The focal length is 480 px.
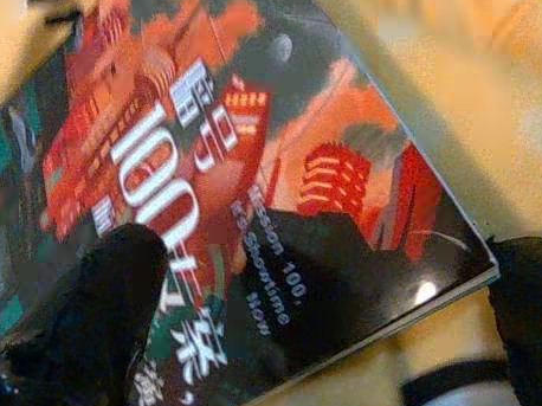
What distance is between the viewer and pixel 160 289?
9.8cm

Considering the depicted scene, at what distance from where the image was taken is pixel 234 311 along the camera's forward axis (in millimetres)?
116

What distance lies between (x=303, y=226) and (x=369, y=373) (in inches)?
1.45

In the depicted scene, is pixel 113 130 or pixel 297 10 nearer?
pixel 297 10

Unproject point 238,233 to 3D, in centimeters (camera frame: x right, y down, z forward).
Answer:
(-0.8, 0.8, 12.0)

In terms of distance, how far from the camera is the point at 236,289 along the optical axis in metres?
0.117

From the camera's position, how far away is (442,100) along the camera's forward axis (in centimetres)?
11.8

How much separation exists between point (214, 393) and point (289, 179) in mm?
55

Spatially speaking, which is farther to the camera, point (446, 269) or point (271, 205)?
point (271, 205)

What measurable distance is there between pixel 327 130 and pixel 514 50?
51 millimetres

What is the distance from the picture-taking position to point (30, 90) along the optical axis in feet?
0.585

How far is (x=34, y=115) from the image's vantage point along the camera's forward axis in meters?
0.175

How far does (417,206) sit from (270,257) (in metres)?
0.037

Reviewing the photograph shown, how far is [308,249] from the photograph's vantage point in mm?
108

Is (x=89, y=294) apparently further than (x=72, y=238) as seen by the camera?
No

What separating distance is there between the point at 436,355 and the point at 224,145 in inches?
2.86

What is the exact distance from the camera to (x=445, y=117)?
0.384 ft

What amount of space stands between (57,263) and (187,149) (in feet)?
0.194

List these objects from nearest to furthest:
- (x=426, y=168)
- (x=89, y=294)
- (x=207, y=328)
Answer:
(x=89, y=294)
(x=426, y=168)
(x=207, y=328)

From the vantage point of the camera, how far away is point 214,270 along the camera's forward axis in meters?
0.121

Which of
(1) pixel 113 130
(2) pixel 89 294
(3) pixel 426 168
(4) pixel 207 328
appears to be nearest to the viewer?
(2) pixel 89 294

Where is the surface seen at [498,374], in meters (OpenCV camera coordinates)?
(0.047, 0.036, 0.097)

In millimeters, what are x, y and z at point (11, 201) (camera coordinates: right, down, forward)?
(-94, 0, 175)
